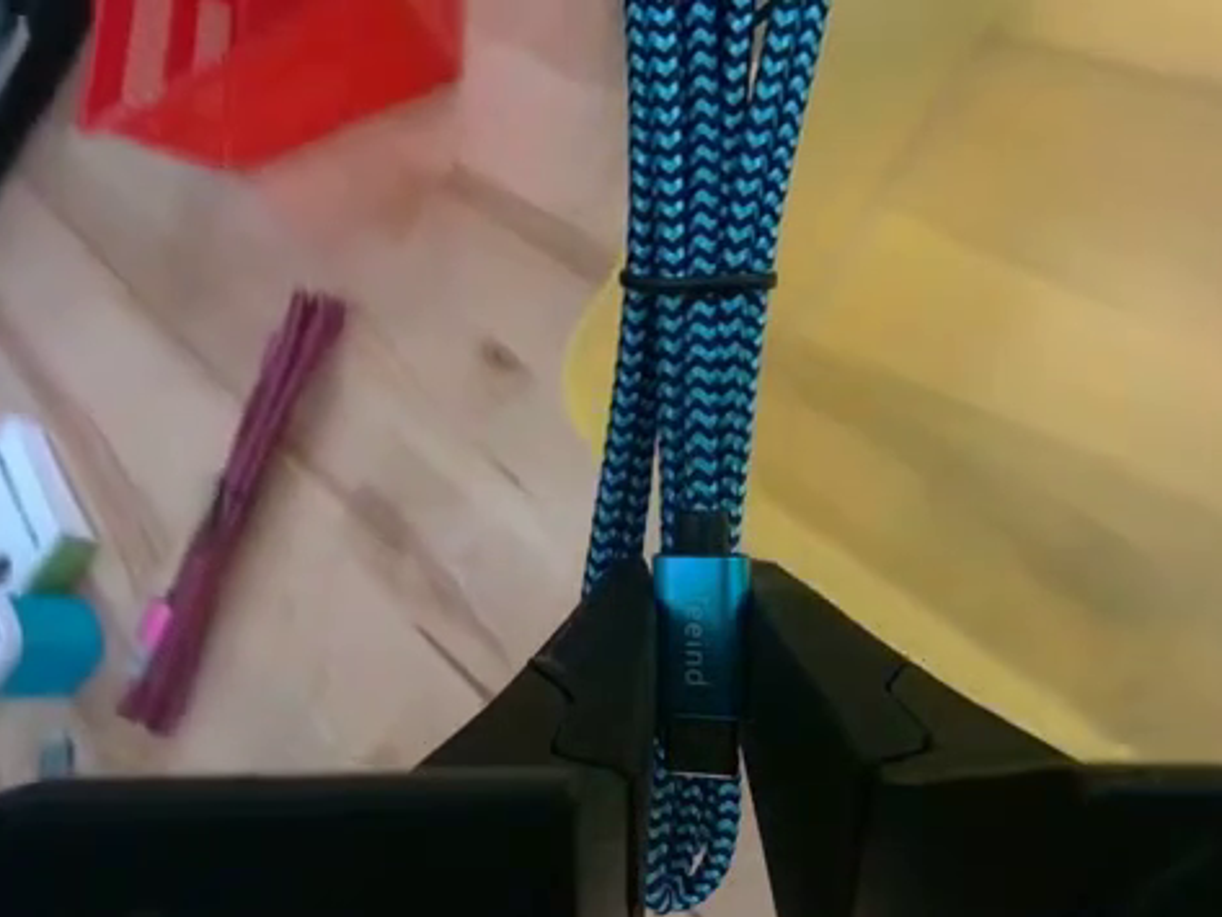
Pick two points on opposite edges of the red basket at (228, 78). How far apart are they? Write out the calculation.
True span ≈ 13.9 cm
Edges: (89, 83), (440, 83)
Apparent span = 440 − 89 = 351 px
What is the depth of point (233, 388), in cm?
32.7
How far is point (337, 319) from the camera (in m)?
0.307
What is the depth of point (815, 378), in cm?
21.9
